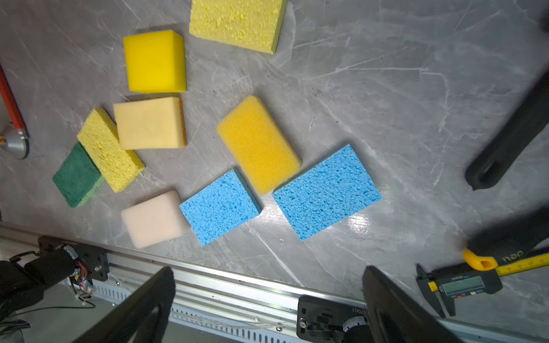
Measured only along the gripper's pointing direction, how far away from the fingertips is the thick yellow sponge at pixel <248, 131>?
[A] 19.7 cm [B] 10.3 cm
A
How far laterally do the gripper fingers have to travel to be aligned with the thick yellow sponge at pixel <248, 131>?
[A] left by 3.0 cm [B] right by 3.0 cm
A
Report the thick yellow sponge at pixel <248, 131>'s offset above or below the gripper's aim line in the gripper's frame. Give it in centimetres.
Up by 1.0 cm.
